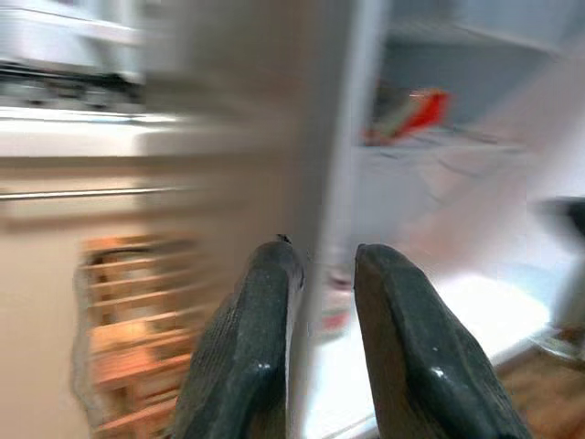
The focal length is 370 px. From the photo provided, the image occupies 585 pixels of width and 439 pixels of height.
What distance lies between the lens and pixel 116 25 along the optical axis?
0.864m

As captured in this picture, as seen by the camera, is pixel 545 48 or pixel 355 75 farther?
pixel 545 48

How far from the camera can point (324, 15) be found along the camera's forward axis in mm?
156

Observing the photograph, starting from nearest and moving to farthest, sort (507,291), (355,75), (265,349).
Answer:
(265,349) < (355,75) < (507,291)

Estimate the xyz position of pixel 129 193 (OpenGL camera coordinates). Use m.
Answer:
(-0.262, 0.042, -0.590)

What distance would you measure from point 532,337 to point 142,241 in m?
0.563

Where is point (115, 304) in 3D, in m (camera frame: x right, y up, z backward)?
(-0.226, -0.106, -0.470)

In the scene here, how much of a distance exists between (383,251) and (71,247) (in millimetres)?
620

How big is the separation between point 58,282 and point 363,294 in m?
0.646

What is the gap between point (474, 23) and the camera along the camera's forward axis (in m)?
0.346

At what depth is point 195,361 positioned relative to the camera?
6.1 centimetres

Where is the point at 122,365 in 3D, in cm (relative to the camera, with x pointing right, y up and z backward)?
(-17.3, -14.6, -37.3)

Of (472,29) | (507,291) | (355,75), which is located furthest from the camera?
(507,291)

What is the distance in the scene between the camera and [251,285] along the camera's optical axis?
0.232ft

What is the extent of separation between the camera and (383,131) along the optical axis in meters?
0.337

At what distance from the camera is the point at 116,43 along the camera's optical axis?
0.810 meters

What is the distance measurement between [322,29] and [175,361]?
1.162 ft

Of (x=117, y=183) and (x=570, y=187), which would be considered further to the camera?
(x=117, y=183)

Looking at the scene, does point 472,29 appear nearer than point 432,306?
No

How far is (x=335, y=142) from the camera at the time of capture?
0.595 feet

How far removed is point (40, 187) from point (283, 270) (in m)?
0.576

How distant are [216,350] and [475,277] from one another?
1.778ft

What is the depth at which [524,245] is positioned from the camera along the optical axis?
477mm
